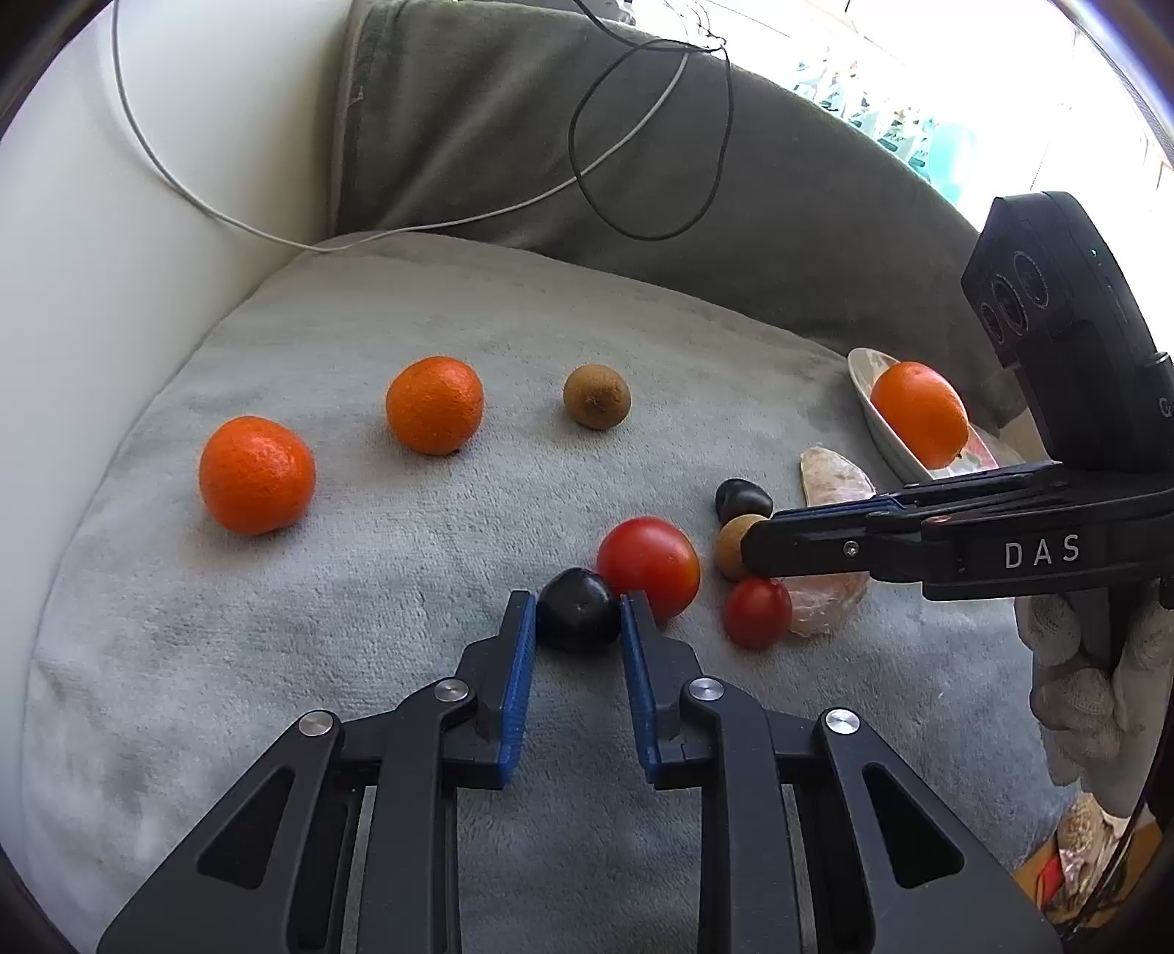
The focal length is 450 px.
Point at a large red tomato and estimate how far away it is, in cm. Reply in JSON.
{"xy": [646, 555], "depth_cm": 12.8}
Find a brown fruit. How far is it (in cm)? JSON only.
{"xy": [596, 395], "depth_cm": 17.9}
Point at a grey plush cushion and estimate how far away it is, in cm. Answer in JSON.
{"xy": [821, 236], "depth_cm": 28.8}
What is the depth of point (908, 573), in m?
0.09
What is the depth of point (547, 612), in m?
0.12
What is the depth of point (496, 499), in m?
0.15
